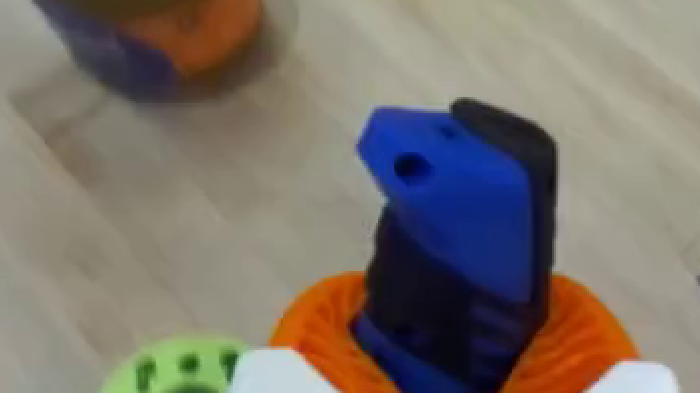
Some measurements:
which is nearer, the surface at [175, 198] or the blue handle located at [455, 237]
The blue handle located at [455, 237] is closest.

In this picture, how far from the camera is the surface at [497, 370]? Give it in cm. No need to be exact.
The surface at [497, 370] sits about 15 cm away.

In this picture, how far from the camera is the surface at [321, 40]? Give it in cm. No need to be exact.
Estimated at 47 cm.

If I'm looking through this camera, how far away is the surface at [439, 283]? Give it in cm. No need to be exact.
15 cm, roughly.

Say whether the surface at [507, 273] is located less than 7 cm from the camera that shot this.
nope

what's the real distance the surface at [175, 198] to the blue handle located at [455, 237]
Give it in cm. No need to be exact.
Best guess: 30 cm.

